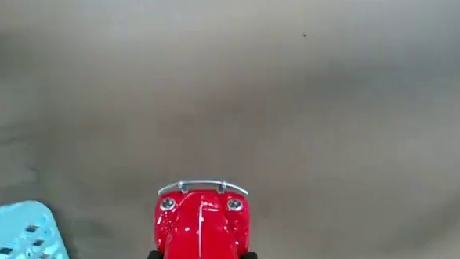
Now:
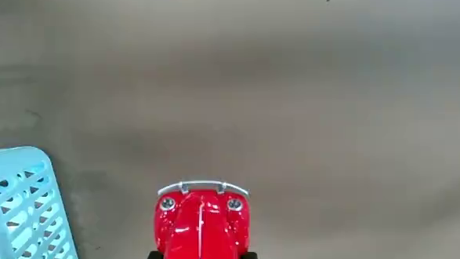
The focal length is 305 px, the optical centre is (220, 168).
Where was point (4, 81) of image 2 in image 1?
[4, 141]
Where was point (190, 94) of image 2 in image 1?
[180, 137]
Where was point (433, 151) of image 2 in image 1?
[424, 169]
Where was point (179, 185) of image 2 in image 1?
moved
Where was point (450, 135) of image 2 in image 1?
[438, 152]
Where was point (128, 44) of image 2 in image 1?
[116, 96]
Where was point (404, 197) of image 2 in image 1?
[401, 216]
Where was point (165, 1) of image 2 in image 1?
[148, 54]
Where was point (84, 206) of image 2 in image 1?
[87, 253]
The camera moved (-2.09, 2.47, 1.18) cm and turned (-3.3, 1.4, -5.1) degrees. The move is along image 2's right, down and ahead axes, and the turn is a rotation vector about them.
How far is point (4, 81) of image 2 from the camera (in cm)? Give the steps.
In image 1: (4, 141)
Lens distortion: small
Without the rotation = (4, 141) rotated by (3.3, -1.4, 5.1) degrees = (-5, 103)
Disparity in y = 103 − 81 = 22 px
Pixels from centre = 103 − 168 = -65 px
Depth = (focal length × move down − pixels from centre × move ahead) ÷ disparity = (305 × 2.47 − (-65) × 1.18) ÷ 22 = (753.35 − (-76.7)) ÷ 22 = 830.05 ÷ 22 = 37.7 cm
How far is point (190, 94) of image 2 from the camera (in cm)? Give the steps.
In image 1: (180, 137)
Lens distortion: small
Without the rotation = (180, 137) rotated by (3.3, -1.4, 5.1) degrees = (176, 115)
Disparity in y = 115 − 94 = 21 px
Pixels from centre = 115 − 168 = -53 px
Depth = (focal length × move down − pixels from centre × move ahead) ÷ disparity = (305 × 2.47 − (-53) × 1.18) ÷ 21 = (753.35 − (-62.54)) ÷ 21 = 815.89 ÷ 21 = 38.9 cm
